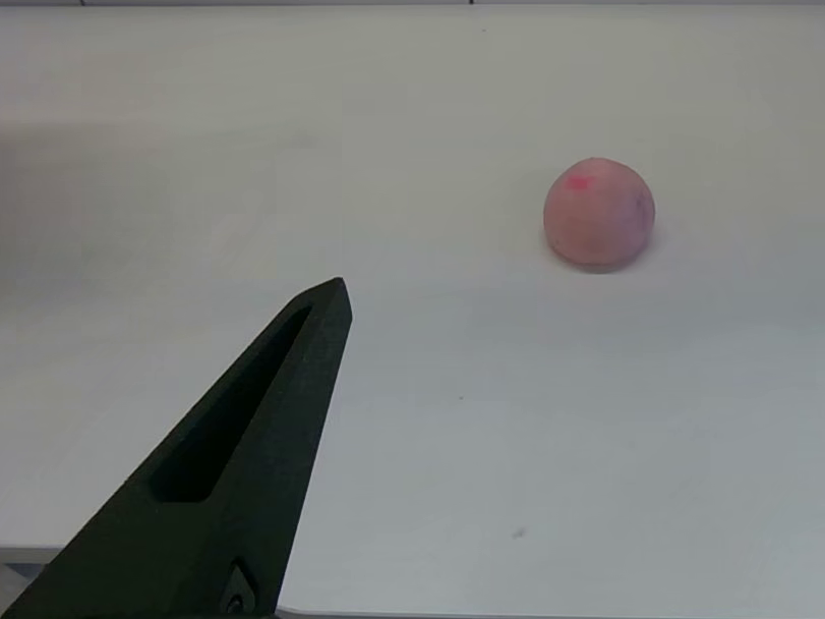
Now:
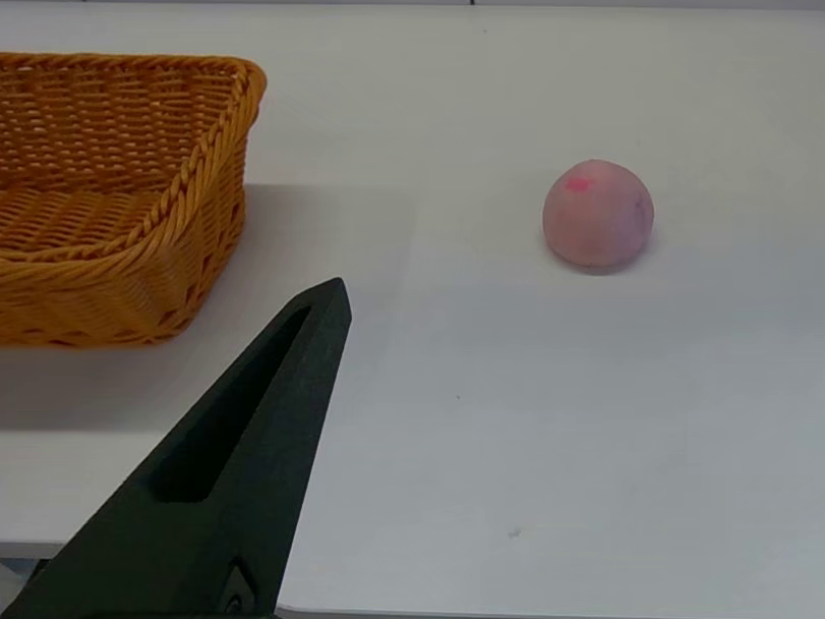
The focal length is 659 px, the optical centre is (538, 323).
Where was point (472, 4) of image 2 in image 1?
[470, 3]
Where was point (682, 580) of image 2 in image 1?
[684, 580]
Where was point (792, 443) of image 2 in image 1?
[795, 441]
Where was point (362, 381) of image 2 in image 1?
[362, 382]
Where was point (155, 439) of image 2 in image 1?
[156, 439]
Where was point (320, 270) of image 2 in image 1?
[316, 270]
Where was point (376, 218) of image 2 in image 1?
[376, 218]
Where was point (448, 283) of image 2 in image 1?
[447, 283]
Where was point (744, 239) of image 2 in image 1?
[745, 236]
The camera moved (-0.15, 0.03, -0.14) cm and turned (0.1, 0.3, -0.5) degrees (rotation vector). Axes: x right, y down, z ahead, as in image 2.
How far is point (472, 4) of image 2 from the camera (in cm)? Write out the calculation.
Same point in image 1: (470, 3)
Lens distortion: small
With the camera's turn undone = (470, 3) rotated by (-0.1, -0.3, 0.5) degrees = (469, 4)
Disparity in x = 469 - 472 = -3 px, too small to triangulate
Estimated depth ~ 63.6 cm
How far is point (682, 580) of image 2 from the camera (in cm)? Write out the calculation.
Same point in image 1: (684, 580)
Lens distortion: small
With the camera's turn undone = (684, 580) rotated by (-0.1, -0.3, 0.5) degrees = (678, 582)
Disparity in x = 678 - 682 = -4 px, too small to triangulate
Estimated depth ~ 24.3 cm
